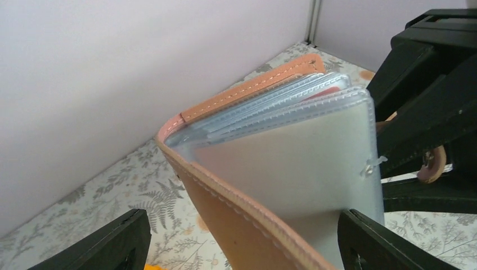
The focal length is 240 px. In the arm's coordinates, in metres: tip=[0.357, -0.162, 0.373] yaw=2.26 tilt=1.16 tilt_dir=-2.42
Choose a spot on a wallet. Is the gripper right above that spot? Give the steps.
Wallet: pixel (269, 150)
Spot straight below the gripper: (244, 222)
Error right in the image ≈ 0.011 m
Error up in the image ≈ 0.014 m
Image right, in the arm's axes = (cos(yaw), sin(yaw)) = (cos(2.26), sin(2.26)) = (-0.636, 0.772)
Image up, in the arm's axes = (-sin(yaw), cos(yaw)) = (-0.772, -0.636)
Move = error right * image right + error up * image up = 0.011 * (-0.636, 0.772) + 0.014 * (-0.772, -0.636) = (-0.018, 0.000) m
New position = tip + move = (0.357, -0.162) + (-0.018, 0.000) = (0.339, -0.162) m
Distance to move = sqrt((-0.018)^2 + 0.000^2) = 0.018 m
Lined up (within 0.02 m)? 0.018 < 0.02, so yes
